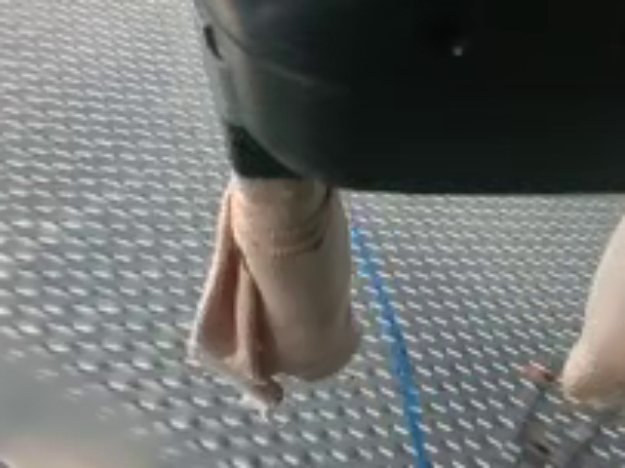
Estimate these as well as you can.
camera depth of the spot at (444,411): 22.1 in
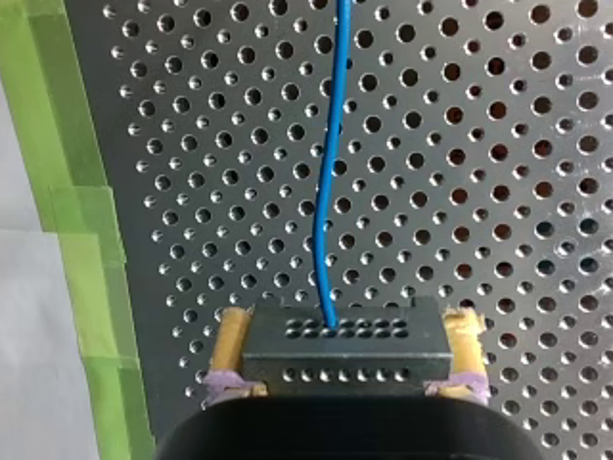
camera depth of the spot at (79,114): 12.9 in
